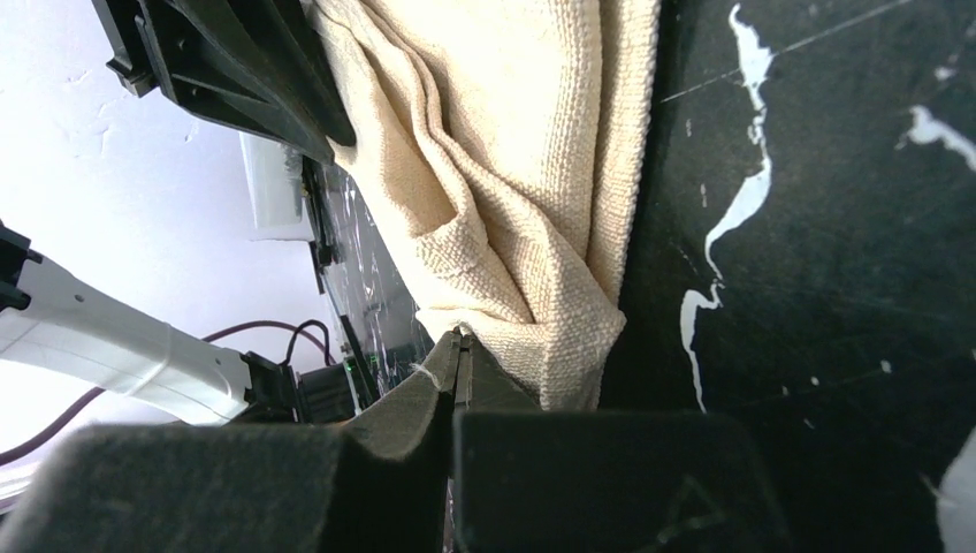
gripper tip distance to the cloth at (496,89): 2.9 inches.
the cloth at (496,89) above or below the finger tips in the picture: Above.
